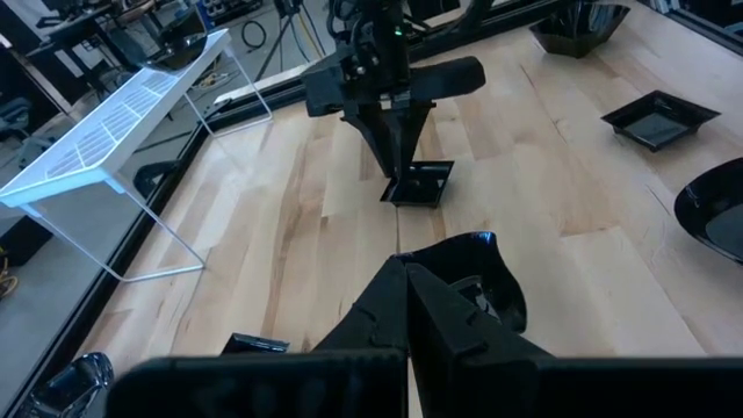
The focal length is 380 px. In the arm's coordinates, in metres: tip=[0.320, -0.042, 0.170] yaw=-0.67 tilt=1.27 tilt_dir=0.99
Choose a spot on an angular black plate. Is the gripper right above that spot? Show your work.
Angular black plate: pixel (662, 117)
Where the gripper would land: below the picture
Offset right in the picture ≈ 0.228 m
Offset up in the picture ≈ 0.255 m
Picture right, in the arm's axes = (cos(yaw), sin(yaw)) = (cos(-0.67), sin(-0.67)) = (0.784, -0.621)
Picture up, in the arm's axes = (-sin(yaw), cos(yaw)) = (0.621, 0.784)
Move = offset right × picture right + offset up × picture up = 0.228 × (0.784, -0.621) + 0.255 × (0.621, 0.784) = (0.337, 0.058) m
New position = tip + move = (0.320, -0.042) + (0.337, 0.058) = (0.657, 0.016) m
Distance to move = √(0.337² + 0.058²) = 0.342 m
Lined up (within 0.02 m)? 0.342 ≥ 0.02, so no
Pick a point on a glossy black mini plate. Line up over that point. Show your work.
Glossy black mini plate: pixel (419, 191)
Where the gripper would land: below the picture
Offset right in the picture ≈ -0.007 m
Offset up in the picture ≈ 0.239 m
Picture right, in the arm's axes = (cos(yaw), sin(yaw)) = (cos(-0.67), sin(-0.67)) = (0.784, -0.621)
Picture up, in the arm's axes = (-sin(yaw), cos(yaw)) = (0.621, 0.784)
Move = offset right × picture right + offset up × picture up = -0.007 × (0.784, -0.621) + 0.239 × (0.621, 0.784) = (0.143, 0.192) m
New position = tip + move = (0.320, -0.042) + (0.143, 0.192) = (0.463, 0.150) m
Distance to move = √(0.143² + 0.192²) = 0.239 m
Lined up before the move (within 0.02 m)? 0.239 ≥ 0.02, so no
